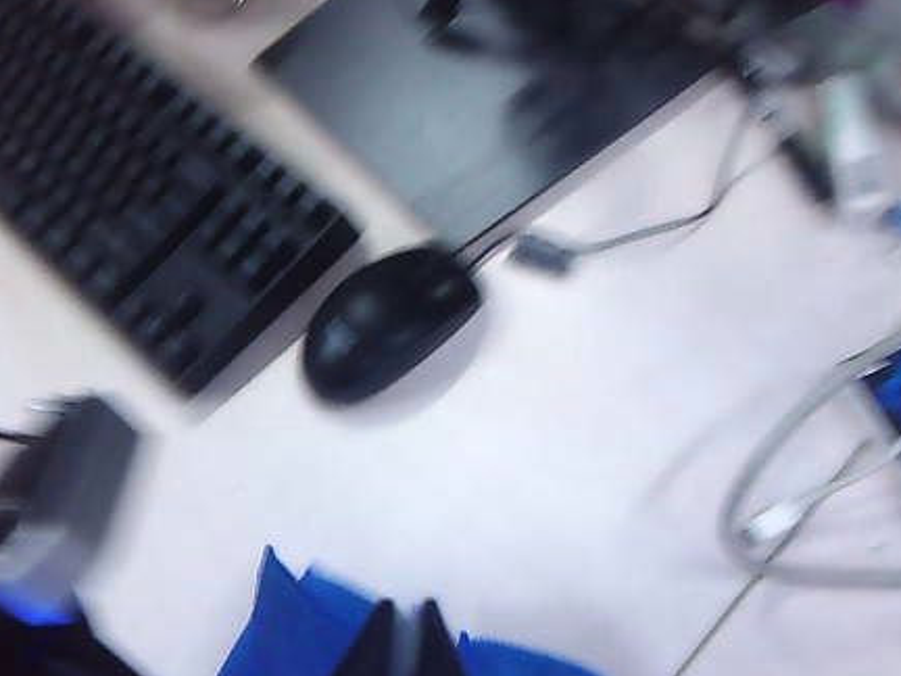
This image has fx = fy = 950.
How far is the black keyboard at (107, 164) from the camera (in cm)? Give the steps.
Real span ≈ 12.6 cm
Endpoints: (32, 242), (179, 92)
Span in pixels = √((179 - 32)² + (242 - 92)²) = 210 px
Depth = focal length · real span / span in pixels = 950 · 12.6 / 210 = 57.0 cm
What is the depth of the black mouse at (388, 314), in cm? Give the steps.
Real span ≈ 10.4 cm
Endpoints: (308, 379), (456, 261)
Span in pixels = √((456 - 308)² + (379 - 261)²) = 189 px
Depth = focal length · real span / span in pixels = 950 · 10.4 / 189 = 52.3 cm
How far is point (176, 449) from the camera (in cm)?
52.0
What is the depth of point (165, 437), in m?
0.524
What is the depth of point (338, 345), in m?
0.505
